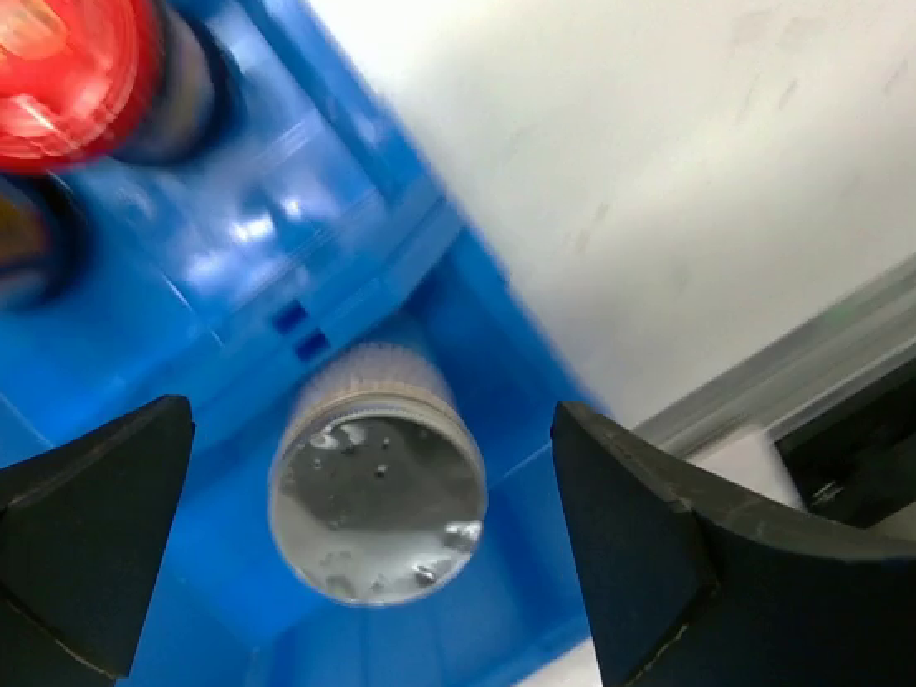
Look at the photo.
Query: how far do I still have to push forward to be even with the red-capped jar at pixel (37, 57)
Result: 0.064 m
Query: How far across, left or right, is the red-capped jar at pixel (37, 57) from the jaws?
Result: left: 0.078 m
